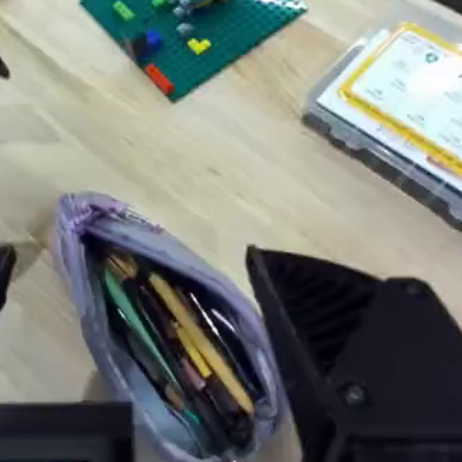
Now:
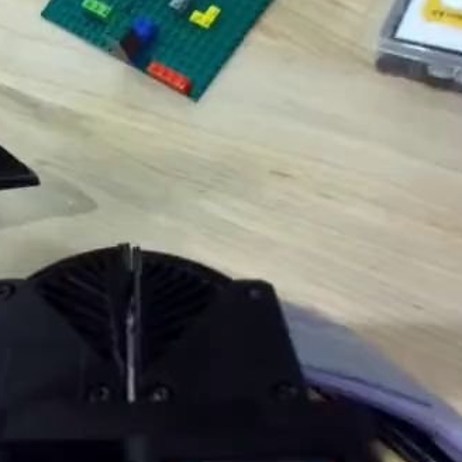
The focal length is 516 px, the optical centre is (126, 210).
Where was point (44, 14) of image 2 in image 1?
[82, 2]
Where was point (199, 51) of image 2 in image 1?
[186, 68]
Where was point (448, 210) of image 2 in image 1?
[313, 227]
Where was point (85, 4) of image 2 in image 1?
[115, 6]
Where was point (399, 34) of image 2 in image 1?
[318, 100]
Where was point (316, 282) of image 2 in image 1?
[212, 249]
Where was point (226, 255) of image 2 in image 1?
[157, 215]
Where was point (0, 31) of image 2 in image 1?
[44, 3]
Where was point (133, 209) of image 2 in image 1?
[102, 164]
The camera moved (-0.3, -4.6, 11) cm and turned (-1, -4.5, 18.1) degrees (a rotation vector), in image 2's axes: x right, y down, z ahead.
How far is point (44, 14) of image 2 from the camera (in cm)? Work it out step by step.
Match in image 1: (82, 2)
Lens distortion: small
With the camera's turn undone = (82, 2) rotated by (1, 4.5, -18.1) degrees = (58, 11)
Shift in x = 58 - 44 = 14 px
Pixels from centre = 58 - 126 = -68 px
Depth = (focal length * move right - pixels from centre * move ahead) / shift = (516 * (-0.3) - (-68) * 11) / 14 = (-154.8 - (-748)) / 14 = 593.2 / 14 = 42.4 cm
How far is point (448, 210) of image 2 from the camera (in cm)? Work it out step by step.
Match in image 1: (313, 227)
Lens distortion: small
With the camera's turn undone = (313, 227) rotated by (1, 4.5, -18.1) degrees = (354, 151)
Shift in x = 354 - 448 = -94 px
Pixels from centre = 354 - 126 = 228 px
Depth = (focal length * move right - pixels from centre * move ahead) / shift = (516 * (-0.3) - 228 * 11) / (-94) = (-154.8 - 2508) / (-94) = -2662.8 / (-94) = 28.3 cm
